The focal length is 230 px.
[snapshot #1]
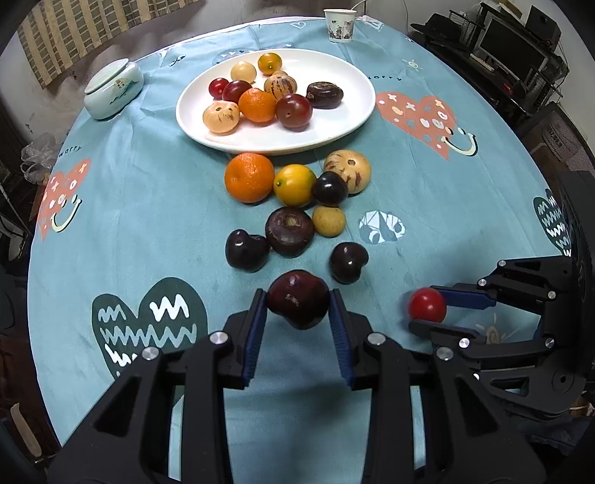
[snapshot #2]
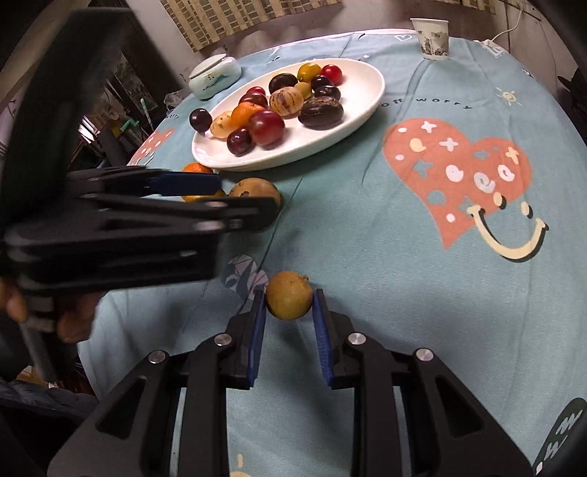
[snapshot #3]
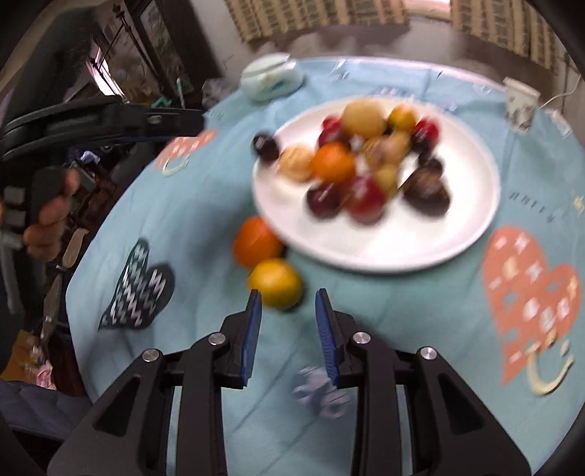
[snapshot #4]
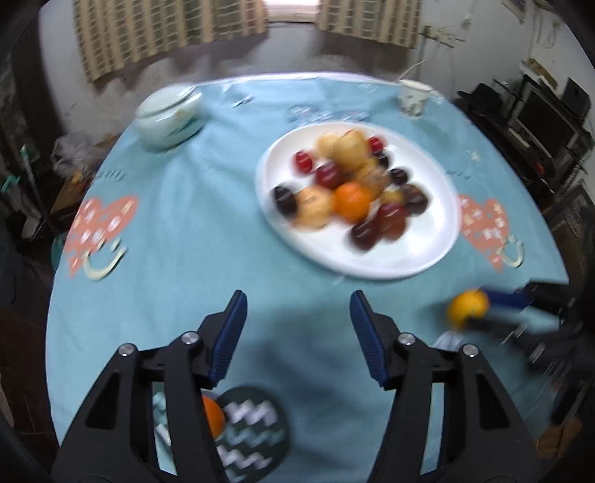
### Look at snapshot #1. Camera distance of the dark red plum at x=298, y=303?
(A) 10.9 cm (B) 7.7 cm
A

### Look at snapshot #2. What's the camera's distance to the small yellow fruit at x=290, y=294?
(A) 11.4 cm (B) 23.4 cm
A

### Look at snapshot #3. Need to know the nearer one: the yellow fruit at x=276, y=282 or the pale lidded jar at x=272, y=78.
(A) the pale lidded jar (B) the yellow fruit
B

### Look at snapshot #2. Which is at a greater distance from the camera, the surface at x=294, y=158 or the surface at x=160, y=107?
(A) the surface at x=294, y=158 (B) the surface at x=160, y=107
B

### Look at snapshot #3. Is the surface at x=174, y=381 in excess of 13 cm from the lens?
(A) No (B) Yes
A

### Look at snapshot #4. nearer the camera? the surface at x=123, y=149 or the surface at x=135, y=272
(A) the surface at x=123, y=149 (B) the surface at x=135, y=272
B

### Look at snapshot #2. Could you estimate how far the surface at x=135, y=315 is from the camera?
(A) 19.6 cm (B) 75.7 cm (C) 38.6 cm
A

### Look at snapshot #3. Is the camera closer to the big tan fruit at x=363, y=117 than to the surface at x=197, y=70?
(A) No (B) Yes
B

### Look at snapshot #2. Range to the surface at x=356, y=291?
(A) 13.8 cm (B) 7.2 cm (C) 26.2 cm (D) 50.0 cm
A

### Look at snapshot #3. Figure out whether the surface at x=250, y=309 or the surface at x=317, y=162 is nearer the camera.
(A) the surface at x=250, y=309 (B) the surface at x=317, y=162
A

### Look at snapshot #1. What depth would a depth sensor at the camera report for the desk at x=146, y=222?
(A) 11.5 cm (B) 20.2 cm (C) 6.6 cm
B

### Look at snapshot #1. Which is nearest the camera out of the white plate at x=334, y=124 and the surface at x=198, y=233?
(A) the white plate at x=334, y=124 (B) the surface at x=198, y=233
B

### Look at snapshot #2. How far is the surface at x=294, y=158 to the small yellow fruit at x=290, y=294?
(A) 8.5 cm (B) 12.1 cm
B

